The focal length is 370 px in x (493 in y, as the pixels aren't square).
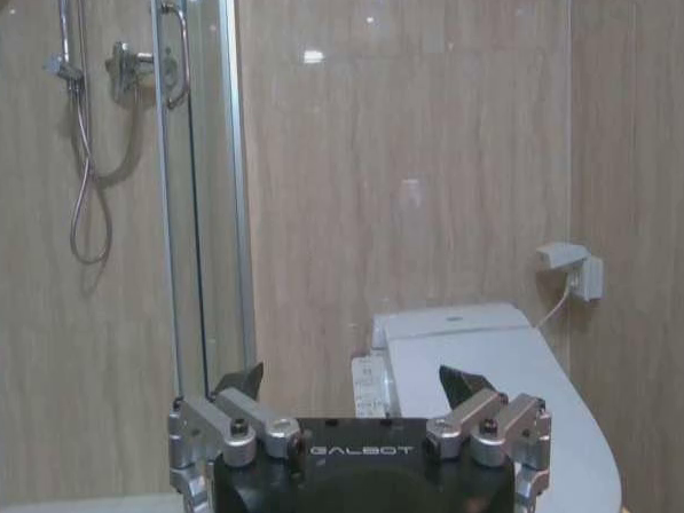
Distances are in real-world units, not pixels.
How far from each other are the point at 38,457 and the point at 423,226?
4.040 ft

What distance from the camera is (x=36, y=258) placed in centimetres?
106.6

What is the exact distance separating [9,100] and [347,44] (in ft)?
3.206

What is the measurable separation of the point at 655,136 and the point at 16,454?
1.775m

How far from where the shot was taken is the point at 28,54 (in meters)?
1.062

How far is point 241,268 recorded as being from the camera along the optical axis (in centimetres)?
107.7

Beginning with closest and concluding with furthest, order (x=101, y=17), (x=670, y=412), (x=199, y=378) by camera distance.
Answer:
(x=199, y=378)
(x=670, y=412)
(x=101, y=17)

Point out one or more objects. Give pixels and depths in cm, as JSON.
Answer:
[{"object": "lid", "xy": [484, 355], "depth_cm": 82.4}]

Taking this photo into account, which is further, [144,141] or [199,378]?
[144,141]

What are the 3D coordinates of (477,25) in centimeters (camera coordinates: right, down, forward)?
(39.8, -51.1, 110.3)

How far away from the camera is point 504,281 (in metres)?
1.149

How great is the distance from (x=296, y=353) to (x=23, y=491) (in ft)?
2.729

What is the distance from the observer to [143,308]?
1.083 metres

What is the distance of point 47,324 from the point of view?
1.066 metres

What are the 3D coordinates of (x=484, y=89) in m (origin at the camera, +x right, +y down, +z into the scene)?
(0.423, -0.373, 1.116)

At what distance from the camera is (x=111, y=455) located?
1075 mm

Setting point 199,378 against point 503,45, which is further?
point 503,45

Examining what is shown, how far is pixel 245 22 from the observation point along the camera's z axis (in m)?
1.081
